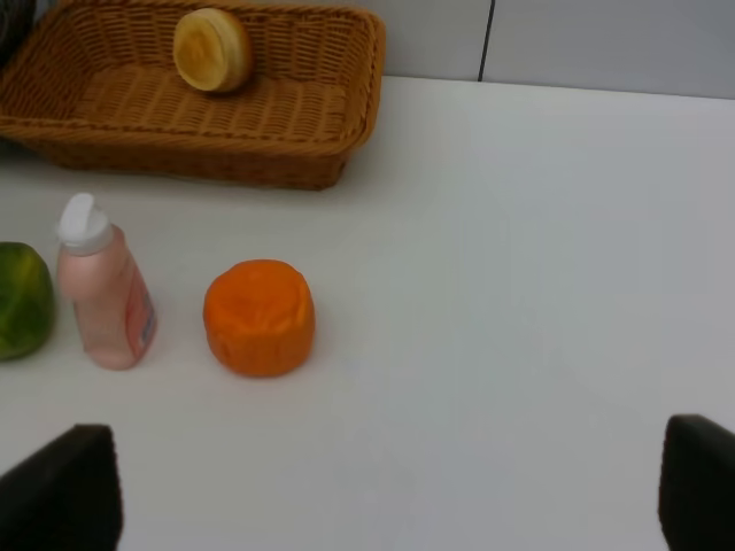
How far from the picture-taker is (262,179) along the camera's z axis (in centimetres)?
53.7

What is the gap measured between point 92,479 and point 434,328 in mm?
357

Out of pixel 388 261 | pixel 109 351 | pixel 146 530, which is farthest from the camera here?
pixel 388 261

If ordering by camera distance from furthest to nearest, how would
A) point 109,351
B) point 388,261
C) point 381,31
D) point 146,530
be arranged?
point 381,31 > point 388,261 > point 109,351 > point 146,530

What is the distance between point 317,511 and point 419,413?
3.27 inches

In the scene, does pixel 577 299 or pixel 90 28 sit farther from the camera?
pixel 90 28

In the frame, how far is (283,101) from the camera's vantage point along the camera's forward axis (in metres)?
0.61

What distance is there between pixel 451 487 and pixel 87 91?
47.2 cm

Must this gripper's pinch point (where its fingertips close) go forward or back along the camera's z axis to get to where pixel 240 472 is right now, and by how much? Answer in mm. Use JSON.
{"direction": "forward", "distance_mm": 267}

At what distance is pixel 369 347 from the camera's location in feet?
1.46

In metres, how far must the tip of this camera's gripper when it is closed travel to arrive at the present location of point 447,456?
0.29

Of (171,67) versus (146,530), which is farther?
(171,67)

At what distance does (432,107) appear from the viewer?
0.62m

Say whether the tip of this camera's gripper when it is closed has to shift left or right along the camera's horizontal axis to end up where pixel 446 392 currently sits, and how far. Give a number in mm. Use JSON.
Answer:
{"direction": "right", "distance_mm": 44}

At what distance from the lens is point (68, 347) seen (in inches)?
17.49

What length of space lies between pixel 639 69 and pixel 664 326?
275 millimetres

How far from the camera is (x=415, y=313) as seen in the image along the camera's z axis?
0.46m

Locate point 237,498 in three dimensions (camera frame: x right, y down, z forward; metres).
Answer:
(-0.069, 0.118, 0.376)

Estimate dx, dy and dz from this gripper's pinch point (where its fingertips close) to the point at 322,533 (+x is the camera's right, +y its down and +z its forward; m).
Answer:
(-0.027, 0.102, 0.244)

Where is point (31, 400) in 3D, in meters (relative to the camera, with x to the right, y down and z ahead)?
(-0.200, 0.072, 0.418)

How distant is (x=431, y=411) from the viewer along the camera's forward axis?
413 millimetres

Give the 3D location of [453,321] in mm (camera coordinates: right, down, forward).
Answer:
(58, 28, 458)

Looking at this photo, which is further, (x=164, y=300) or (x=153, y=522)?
(x=164, y=300)

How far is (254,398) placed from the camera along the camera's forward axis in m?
0.42

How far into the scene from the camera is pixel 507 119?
609mm

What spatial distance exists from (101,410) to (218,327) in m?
0.09

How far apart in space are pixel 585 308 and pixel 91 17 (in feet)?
1.59
